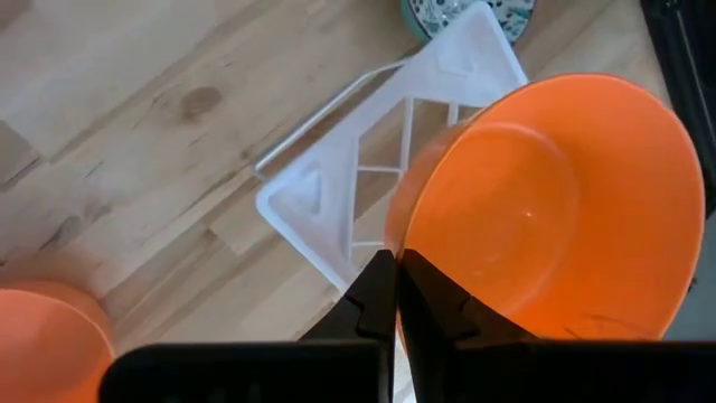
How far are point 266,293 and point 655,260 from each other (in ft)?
0.876

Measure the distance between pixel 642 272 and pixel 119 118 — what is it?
316 millimetres

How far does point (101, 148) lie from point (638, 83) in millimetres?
552

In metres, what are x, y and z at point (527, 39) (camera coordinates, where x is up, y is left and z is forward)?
(0.165, -0.164, 0.361)

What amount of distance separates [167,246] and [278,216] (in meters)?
0.175

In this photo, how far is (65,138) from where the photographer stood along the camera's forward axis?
0.794ft

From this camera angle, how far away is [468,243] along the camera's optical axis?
15.2cm

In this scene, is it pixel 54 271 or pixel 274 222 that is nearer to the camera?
pixel 274 222

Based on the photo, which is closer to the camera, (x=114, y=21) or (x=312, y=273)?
(x=114, y=21)

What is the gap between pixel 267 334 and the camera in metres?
0.317

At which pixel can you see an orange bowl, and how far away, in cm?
(559,202), 16.0 cm

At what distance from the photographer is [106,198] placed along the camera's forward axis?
10.11 inches

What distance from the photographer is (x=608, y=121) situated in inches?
5.11

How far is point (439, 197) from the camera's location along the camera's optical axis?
0.141 m

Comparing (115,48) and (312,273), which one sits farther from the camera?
(312,273)

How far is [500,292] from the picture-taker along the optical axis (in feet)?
0.525

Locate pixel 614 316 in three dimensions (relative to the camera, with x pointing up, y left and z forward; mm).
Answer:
(-46, -102, 146)

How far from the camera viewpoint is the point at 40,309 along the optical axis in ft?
0.823
